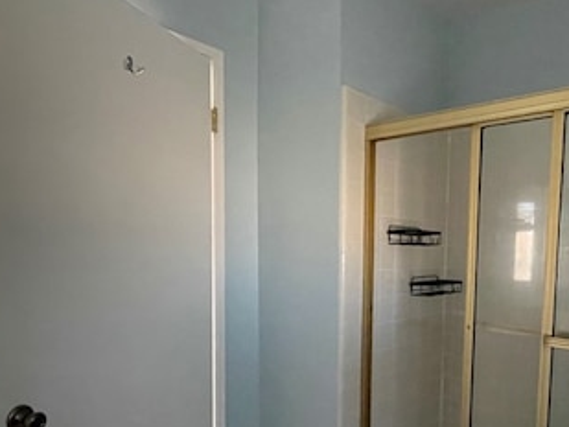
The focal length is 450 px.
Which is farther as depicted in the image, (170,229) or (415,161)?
(415,161)

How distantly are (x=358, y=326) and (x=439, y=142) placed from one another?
0.98m

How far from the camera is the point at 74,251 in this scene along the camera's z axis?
4.33 feet

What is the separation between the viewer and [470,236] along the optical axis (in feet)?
5.64

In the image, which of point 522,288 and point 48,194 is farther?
point 522,288

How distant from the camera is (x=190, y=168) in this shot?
5.77 feet

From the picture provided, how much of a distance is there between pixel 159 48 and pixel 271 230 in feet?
2.59

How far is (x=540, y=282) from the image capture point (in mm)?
2104

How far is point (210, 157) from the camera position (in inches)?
74.8

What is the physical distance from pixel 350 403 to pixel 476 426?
0.65m

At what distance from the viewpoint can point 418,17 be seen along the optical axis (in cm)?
226

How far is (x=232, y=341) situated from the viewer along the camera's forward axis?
1.93m

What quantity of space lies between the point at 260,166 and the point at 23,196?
1.04 m

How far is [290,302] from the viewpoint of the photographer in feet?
6.31

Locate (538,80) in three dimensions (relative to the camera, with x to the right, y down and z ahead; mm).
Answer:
(1214, -611, 2158)

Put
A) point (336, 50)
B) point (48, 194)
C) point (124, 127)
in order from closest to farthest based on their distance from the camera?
point (48, 194) → point (124, 127) → point (336, 50)

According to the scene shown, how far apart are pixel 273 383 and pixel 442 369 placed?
39.2 inches

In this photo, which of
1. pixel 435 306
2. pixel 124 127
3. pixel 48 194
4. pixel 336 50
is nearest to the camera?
pixel 48 194

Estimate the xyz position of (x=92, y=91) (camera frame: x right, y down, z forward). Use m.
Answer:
(-0.52, -0.32, 1.42)

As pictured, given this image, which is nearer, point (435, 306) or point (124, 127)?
point (124, 127)

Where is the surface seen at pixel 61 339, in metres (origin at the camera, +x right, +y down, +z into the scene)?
(-0.59, 0.35, 1.26)

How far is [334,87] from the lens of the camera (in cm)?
186

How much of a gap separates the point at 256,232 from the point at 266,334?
457 millimetres
